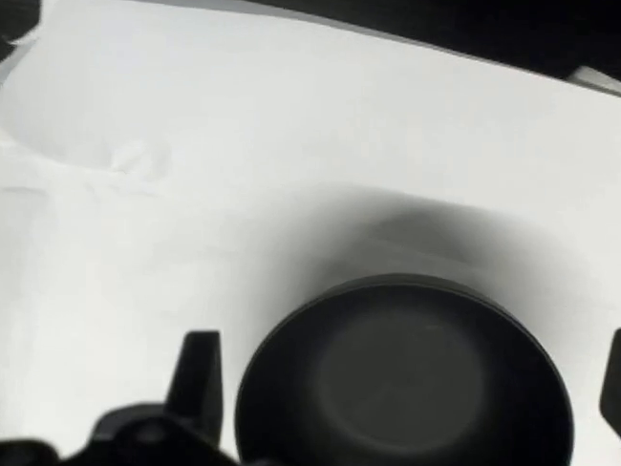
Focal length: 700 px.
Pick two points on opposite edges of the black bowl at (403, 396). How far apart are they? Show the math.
Physical span ≈ 16.7 cm
Opposite edges: (236, 407), (562, 386)
Span in the image = √((562 - 236)² + (407 - 386)²) = 327 px
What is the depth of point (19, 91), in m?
0.349
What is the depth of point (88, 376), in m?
0.462
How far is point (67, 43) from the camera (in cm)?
33.6
